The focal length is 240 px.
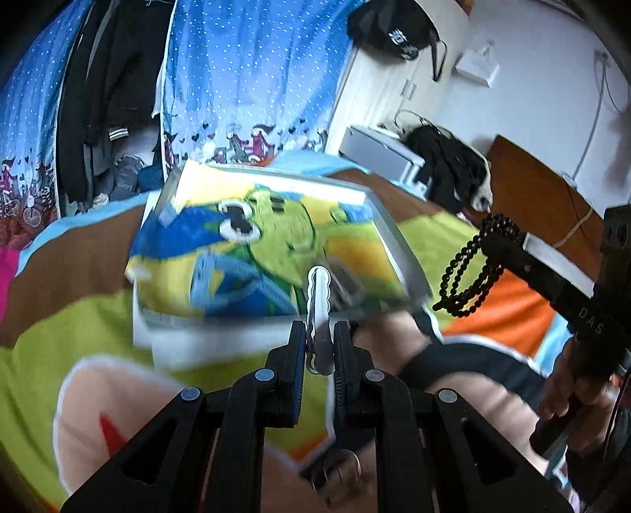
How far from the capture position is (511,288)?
409mm

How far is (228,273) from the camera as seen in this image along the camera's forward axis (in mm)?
219

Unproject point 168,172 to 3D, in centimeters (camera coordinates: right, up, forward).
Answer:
(-51.4, 32.4, 67.8)

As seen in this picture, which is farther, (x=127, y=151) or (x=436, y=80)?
(x=127, y=151)

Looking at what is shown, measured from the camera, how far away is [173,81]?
1.519ft

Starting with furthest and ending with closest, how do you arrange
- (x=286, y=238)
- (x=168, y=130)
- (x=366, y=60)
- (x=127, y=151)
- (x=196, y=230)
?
(x=127, y=151) → (x=366, y=60) → (x=168, y=130) → (x=286, y=238) → (x=196, y=230)

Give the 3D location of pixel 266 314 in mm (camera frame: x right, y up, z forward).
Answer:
(-46, -44, 213)

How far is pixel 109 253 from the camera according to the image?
0.20 m

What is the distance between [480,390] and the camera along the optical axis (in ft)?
0.94

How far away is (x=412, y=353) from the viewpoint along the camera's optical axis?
300 millimetres

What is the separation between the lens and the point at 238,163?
30.95 inches

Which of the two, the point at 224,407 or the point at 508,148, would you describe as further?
the point at 508,148

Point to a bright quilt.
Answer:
[58,355]

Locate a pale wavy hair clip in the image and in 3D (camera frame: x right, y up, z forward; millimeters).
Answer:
[318, 303], at (0, -20, 125)

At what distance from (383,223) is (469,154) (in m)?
0.72

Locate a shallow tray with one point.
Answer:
(402, 260)

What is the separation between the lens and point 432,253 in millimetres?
440

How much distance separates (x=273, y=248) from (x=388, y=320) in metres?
0.18

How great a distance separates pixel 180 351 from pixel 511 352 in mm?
508

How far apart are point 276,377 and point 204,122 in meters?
0.83
